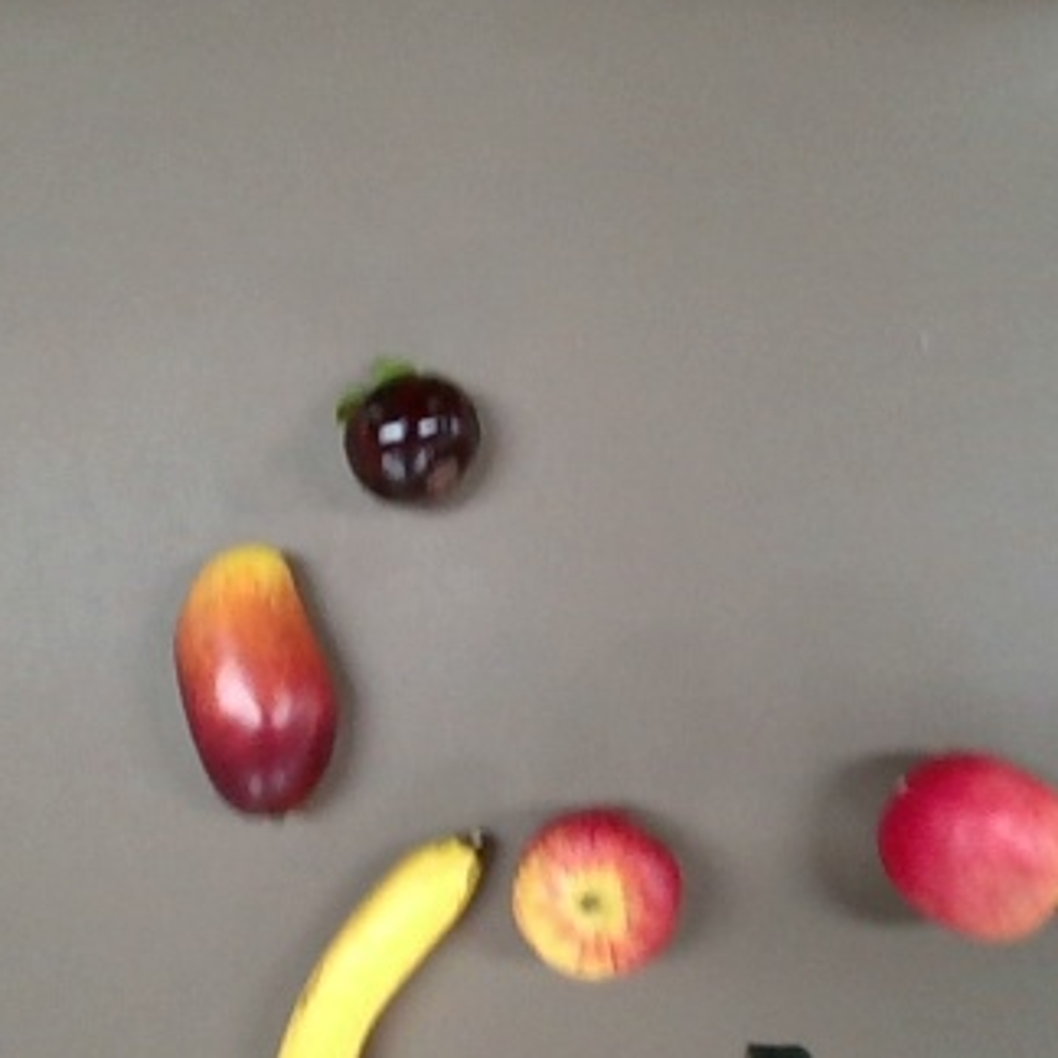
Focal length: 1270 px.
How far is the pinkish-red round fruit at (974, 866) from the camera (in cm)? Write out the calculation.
Real size: about 7.1 cm
Edge pixels: (944, 927), (1022, 772)
Size in the image = sqrt((1022 - 944)^2 + (927 - 772)^2) = 174 px
Depth = focal length * real size / size in the image = 1270 * 7.1 / 174 = 51.8 cm
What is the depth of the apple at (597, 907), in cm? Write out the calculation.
Real size: about 7.0 cm
Edge pixels: (597, 808), (597, 977)
Size in the image = 977 - 808 = 169 px
Depth = focal length * real size / size in the image = 1270 * 7.0 / 169 = 52.6 cm
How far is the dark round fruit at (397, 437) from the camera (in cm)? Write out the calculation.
Real size: about 5.9 cm
Edge pixels: (344, 437), (478, 437)
Size in the image = 478 - 344 = 134 px
Depth = focal length * real size / size in the image = 1270 * 5.9 / 134 = 55.9 cm
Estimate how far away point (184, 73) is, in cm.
60.9
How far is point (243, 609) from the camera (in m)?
0.557
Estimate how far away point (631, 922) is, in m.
0.525
